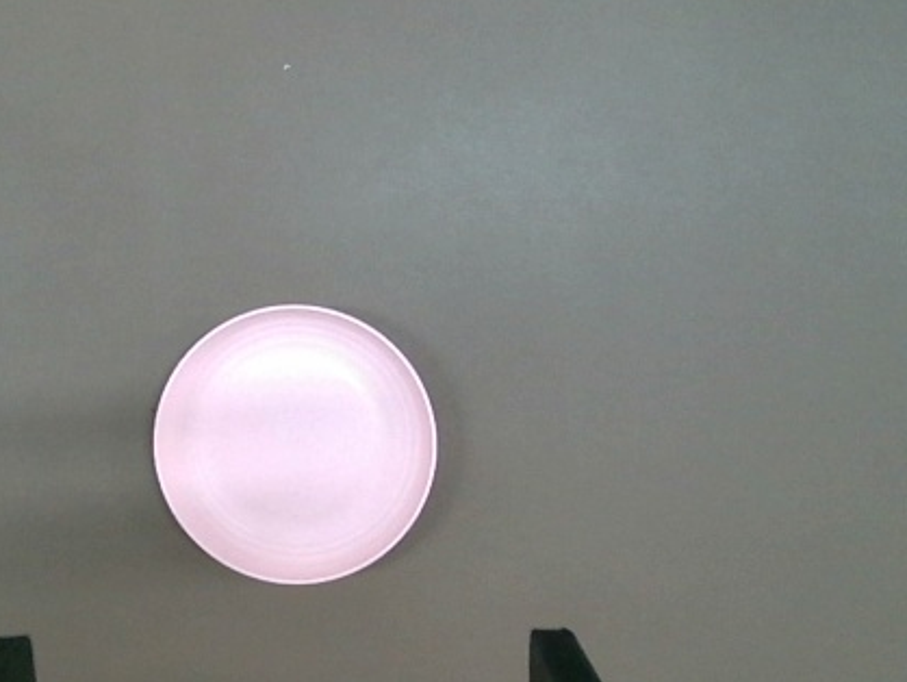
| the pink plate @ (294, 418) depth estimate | 59.7 cm |
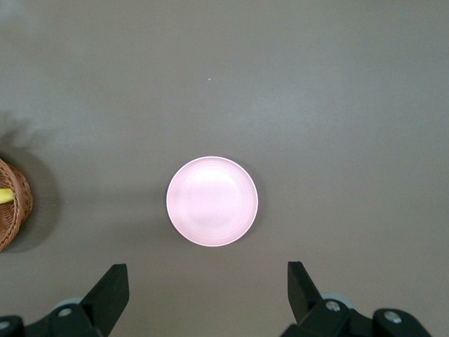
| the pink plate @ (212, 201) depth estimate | 59.8 cm |
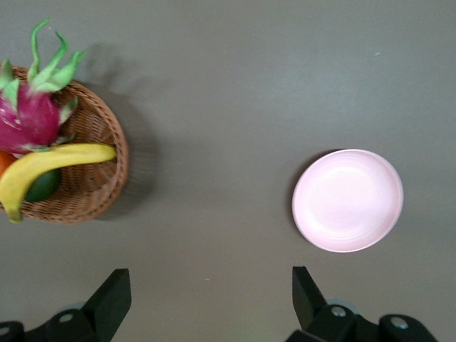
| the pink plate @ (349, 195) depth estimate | 51.3 cm |
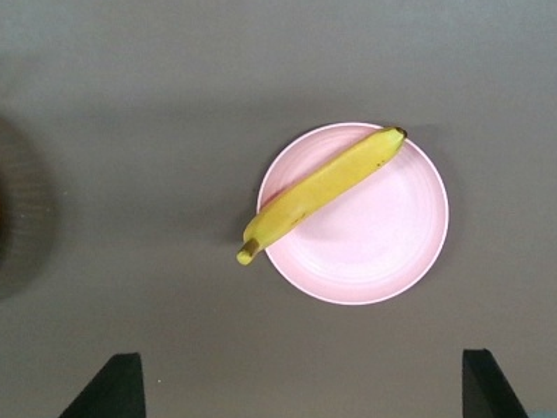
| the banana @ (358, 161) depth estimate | 51.5 cm |
